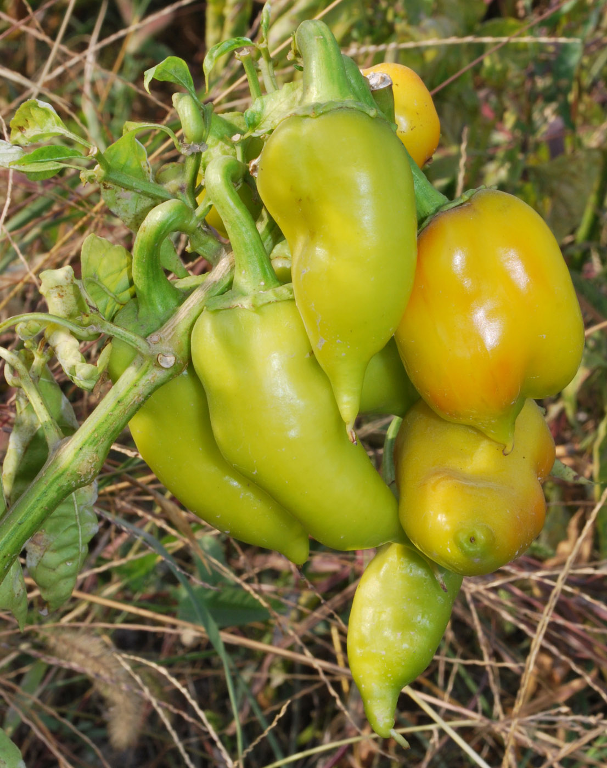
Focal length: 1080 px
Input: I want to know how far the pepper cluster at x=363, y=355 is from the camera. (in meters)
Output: 0.339 m
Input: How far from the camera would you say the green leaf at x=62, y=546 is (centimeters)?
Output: 38.9 cm
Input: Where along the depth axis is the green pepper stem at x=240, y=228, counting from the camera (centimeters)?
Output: 35.1 cm
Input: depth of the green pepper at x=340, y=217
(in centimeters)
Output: 33.0 cm
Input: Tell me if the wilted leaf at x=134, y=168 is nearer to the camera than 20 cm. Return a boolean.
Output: False
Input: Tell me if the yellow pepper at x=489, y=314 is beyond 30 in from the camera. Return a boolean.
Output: False
